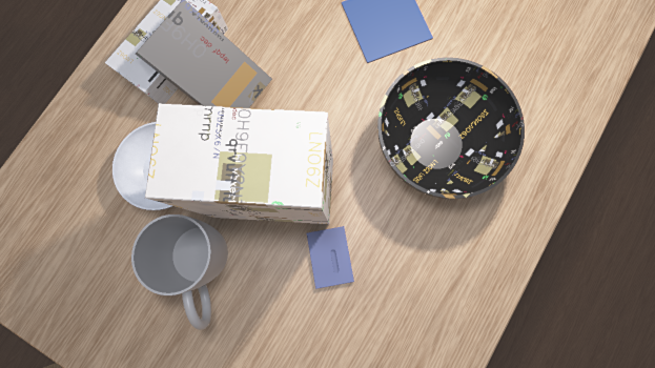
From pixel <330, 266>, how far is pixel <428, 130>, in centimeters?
20.3
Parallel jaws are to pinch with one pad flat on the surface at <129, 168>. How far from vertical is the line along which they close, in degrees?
43
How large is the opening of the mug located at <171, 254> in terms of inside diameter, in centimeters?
7.4
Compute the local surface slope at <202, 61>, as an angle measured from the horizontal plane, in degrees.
34
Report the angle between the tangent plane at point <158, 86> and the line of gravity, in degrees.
1
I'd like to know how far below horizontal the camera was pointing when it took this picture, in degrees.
81
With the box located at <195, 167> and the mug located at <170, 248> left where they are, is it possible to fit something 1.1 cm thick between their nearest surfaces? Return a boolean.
false
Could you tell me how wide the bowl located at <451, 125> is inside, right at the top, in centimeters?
14.8
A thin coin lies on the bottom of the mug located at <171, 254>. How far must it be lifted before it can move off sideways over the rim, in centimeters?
9.1
